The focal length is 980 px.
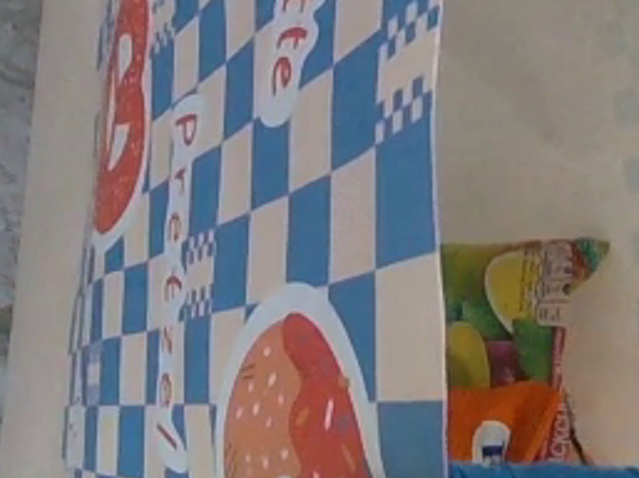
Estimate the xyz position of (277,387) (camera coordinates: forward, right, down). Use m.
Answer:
(0.120, -0.005, 0.018)

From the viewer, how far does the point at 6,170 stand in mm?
338

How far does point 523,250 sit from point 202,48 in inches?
7.46

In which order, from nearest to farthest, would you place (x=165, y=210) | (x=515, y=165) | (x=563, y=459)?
(x=165, y=210), (x=563, y=459), (x=515, y=165)

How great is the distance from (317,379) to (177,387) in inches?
1.98

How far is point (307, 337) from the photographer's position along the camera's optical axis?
0.11 metres

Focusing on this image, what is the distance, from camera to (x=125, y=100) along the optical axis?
0.20m

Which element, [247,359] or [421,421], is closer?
[421,421]

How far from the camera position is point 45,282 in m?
0.30

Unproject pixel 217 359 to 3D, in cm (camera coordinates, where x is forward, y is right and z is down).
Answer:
(13.9, -1.4, 1.7)

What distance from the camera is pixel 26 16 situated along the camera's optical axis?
34.8 centimetres

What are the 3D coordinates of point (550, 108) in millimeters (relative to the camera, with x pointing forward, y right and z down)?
(351, 85, -48)

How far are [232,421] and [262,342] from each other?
14 millimetres

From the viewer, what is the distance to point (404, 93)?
95mm

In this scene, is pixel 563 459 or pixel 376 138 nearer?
pixel 376 138

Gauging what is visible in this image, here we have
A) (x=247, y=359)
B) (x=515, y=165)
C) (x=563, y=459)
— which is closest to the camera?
(x=247, y=359)

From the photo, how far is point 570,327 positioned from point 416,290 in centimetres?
24.0

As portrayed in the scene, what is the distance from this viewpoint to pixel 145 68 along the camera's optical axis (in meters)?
0.19

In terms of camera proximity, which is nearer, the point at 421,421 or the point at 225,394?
the point at 421,421

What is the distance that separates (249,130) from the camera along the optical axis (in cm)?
13.5

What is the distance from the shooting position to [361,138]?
0.10 meters

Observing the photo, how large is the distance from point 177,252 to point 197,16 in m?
0.04
